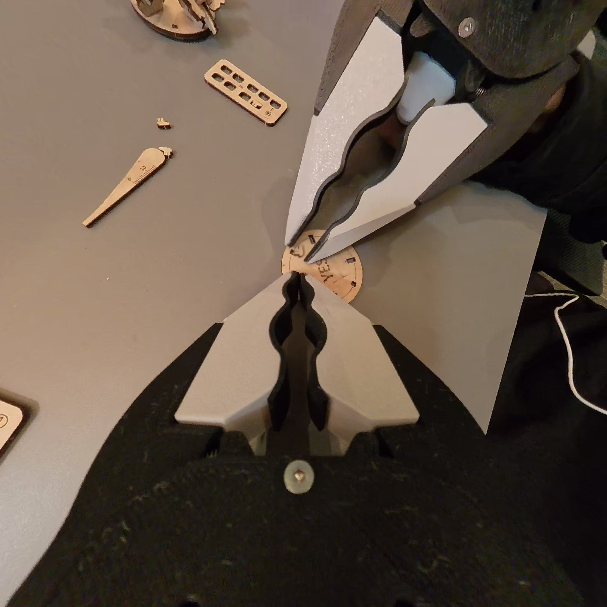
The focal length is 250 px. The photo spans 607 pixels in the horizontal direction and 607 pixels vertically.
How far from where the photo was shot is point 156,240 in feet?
0.46

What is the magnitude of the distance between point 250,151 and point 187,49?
0.280 ft

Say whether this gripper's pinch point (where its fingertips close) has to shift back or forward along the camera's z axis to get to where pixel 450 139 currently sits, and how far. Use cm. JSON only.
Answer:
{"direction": "back", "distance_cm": 4.0}

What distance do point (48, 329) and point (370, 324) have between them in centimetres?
14.5

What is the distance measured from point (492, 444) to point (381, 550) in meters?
0.18

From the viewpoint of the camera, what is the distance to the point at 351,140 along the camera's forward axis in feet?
0.39

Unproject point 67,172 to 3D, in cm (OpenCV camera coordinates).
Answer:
(-12.6, -7.0, 13.6)

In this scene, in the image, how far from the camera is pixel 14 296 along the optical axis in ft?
0.39

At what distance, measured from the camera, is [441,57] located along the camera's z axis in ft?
0.37

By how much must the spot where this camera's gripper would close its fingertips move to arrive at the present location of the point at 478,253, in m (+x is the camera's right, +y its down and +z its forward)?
(0.136, -0.025, 0.046)

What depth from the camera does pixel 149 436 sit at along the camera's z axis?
6.1 centimetres

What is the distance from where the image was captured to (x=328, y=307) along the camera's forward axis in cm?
10.6

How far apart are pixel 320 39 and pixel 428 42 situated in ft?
0.49

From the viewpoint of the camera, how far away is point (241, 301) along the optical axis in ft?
0.47

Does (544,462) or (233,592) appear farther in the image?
(544,462)

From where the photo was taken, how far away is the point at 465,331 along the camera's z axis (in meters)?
0.18

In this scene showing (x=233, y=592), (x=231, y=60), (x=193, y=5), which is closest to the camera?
(x=233, y=592)

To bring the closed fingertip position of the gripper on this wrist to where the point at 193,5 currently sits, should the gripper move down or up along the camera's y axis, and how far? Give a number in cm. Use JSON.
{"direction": "up", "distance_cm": 16.5}

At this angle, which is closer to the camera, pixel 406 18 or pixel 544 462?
pixel 406 18

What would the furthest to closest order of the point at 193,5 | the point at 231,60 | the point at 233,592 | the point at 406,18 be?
the point at 231,60 → the point at 193,5 → the point at 406,18 → the point at 233,592

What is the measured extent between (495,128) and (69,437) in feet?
0.75

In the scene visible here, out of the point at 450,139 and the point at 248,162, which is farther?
the point at 248,162

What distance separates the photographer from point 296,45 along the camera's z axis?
200 mm

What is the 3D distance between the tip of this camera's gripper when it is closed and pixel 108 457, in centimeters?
11.6

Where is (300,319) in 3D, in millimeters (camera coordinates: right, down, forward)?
(-2, 10, 151)

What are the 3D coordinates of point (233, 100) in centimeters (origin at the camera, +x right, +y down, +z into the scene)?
(-4.7, -13.7, 17.1)

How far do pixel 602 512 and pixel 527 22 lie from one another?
236 mm
